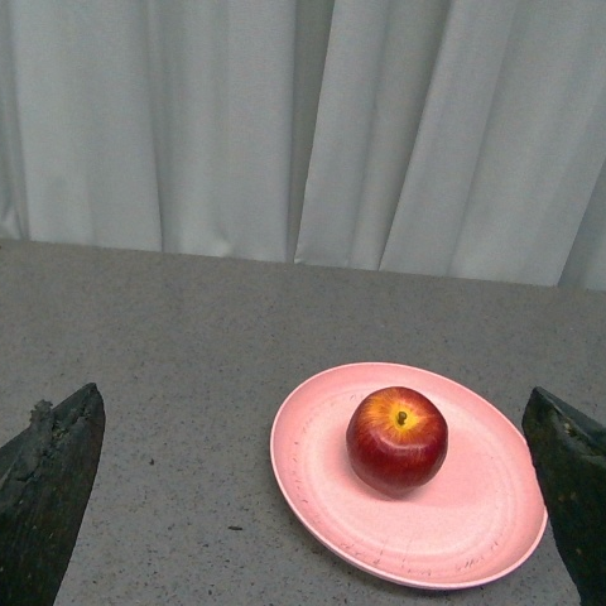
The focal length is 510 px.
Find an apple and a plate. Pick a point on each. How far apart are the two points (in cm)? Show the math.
Apple: pixel (397, 436), depth ≈ 37.9 cm
Plate: pixel (463, 529), depth ≈ 38.9 cm
Difference across the image ≈ 9.4 cm
Depth difference = 38.9 - 37.9 = 1.0 cm
Straight-line distance = √(difference across the image² + depth difference²) = √(9.4² + 1.0²) = 9.5 cm
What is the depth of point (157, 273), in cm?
69.6
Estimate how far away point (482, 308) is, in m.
0.677
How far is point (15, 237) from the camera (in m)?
0.765
